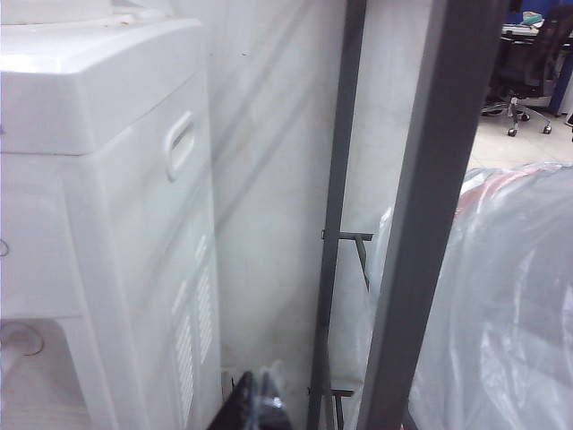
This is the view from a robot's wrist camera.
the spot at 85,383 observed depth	27.6 centimetres.
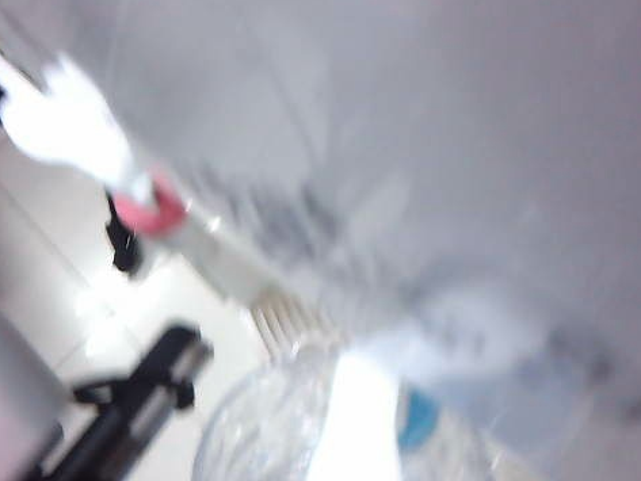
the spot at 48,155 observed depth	19.2 centimetres.
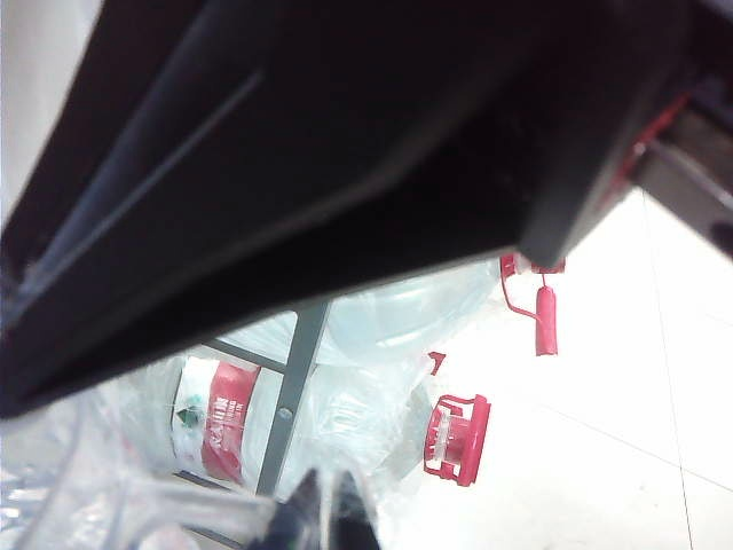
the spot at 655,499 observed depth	89.0 centimetres.
